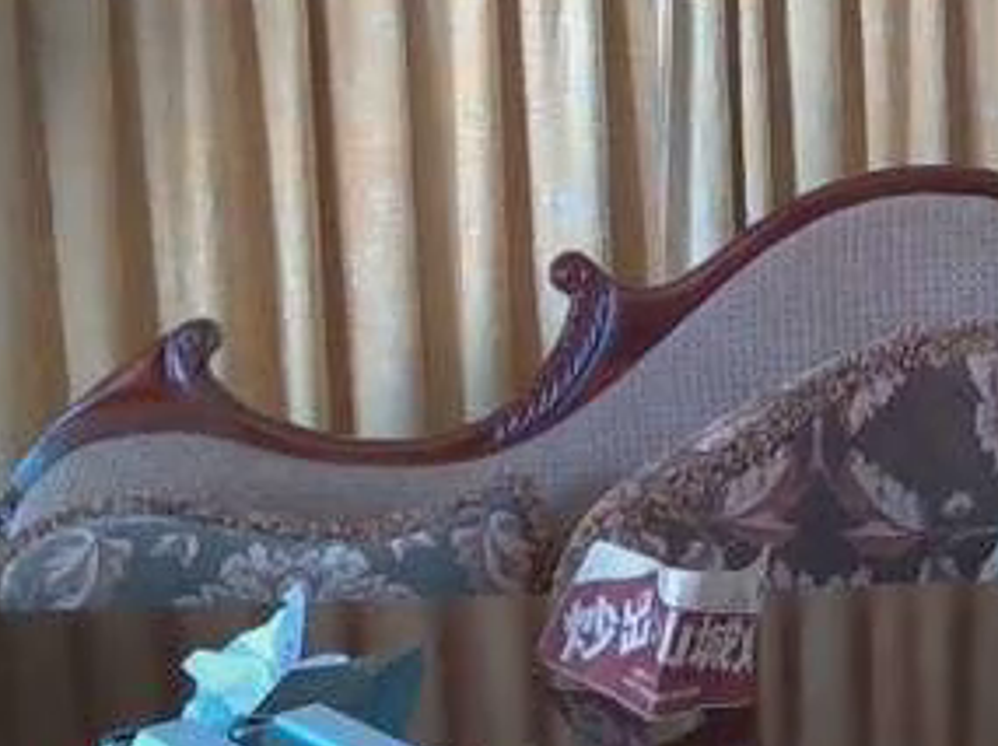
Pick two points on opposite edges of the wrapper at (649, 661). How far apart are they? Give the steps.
True size ≈ 7.5 cm
Edge pixels: (639, 720), (667, 565)
Size in the image = sqrt((667 - 639)^2 + (720 - 565)^2) = 158 px
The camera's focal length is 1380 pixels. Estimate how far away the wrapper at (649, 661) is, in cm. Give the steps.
Distance from the camera = focal length * true size / size in the image = 1380 * 7.5 / 158 = 65.5 cm
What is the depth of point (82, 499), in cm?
189.1
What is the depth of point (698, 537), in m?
1.724
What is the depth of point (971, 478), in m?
1.713
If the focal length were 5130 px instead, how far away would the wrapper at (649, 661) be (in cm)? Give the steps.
Distance from the camera = focal length * true size / size in the image = 5130 * 7.5 / 158 = 243.5 cm
